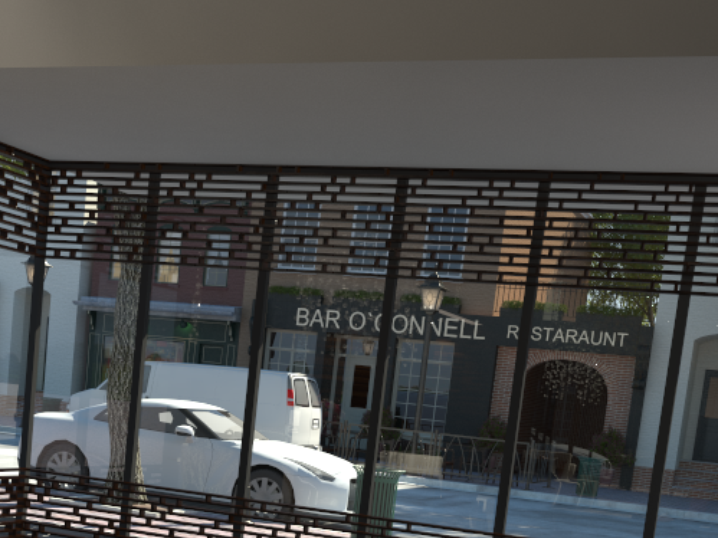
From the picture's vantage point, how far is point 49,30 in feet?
20.5

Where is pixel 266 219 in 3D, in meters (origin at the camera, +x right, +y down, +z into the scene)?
(-0.60, -0.31, 8.26)

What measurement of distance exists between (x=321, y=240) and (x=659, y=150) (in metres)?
2.21

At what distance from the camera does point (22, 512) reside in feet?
28.2

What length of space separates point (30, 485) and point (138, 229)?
1.94 metres

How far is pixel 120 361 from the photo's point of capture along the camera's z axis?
8.54m

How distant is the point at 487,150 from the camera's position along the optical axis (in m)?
7.26

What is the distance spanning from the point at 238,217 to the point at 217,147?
0.62 m

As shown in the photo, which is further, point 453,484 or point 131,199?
point 131,199

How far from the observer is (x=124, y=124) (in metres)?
7.40

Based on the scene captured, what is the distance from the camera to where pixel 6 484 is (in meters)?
8.39

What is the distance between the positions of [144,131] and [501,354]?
2483mm

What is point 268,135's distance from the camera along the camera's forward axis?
7.38 m

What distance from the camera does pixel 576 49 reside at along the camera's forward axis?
17.6ft

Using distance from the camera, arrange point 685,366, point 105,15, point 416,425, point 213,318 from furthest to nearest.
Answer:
point 213,318 > point 416,425 > point 685,366 > point 105,15

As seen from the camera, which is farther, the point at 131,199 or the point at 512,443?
the point at 131,199

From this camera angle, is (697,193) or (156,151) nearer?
(697,193)

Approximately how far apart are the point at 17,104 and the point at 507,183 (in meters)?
2.87

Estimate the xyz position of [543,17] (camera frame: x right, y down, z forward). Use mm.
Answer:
(719, -960, 5443)

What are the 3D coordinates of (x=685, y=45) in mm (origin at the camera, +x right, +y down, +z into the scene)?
(1234, -812, 5241)

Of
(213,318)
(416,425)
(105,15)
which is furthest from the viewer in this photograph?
(213,318)

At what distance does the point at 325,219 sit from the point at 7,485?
284 cm

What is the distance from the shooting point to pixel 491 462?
7599 mm
